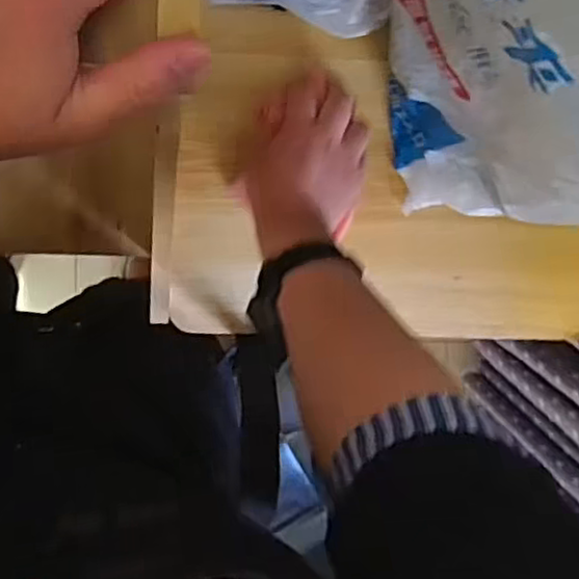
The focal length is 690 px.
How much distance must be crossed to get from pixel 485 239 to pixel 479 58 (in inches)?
19.76

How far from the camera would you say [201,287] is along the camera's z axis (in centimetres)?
69.6

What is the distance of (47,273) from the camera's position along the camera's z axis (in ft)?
4.505

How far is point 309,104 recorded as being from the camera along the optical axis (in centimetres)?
58.5

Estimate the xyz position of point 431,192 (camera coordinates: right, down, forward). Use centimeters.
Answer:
(13.1, -9.3, 66.0)

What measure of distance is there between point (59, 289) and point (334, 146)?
936mm

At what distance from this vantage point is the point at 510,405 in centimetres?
143.7

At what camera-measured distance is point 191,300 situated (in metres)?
0.682

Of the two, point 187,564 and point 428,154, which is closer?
point 187,564

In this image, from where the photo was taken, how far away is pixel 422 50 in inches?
20.77

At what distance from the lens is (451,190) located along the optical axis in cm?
64.6

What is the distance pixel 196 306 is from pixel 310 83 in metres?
0.241

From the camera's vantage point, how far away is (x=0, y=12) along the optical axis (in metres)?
0.228

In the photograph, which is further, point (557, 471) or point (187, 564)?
point (557, 471)

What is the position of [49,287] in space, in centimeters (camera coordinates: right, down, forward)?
(-48.6, -0.7, 137.8)

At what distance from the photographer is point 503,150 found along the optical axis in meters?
0.522

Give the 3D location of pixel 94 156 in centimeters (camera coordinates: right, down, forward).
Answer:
(-24.0, -16.4, 82.0)

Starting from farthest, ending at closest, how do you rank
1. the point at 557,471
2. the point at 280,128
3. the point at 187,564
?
the point at 557,471, the point at 280,128, the point at 187,564

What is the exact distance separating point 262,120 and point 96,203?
1.079 feet

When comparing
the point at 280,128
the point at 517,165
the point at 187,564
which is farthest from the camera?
the point at 280,128

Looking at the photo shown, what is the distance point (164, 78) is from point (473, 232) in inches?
29.23

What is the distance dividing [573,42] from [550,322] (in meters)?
0.590

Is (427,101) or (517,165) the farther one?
(427,101)
